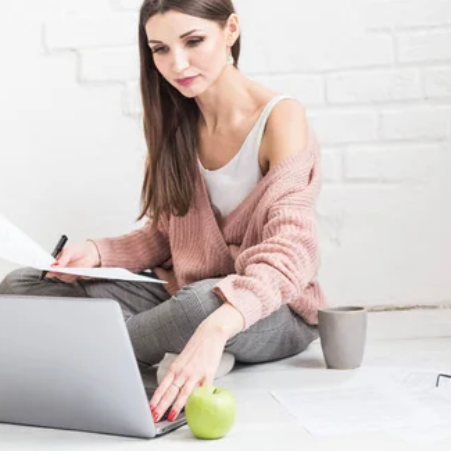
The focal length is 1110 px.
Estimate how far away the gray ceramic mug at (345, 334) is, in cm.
207.0
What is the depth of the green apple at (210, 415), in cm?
161.7
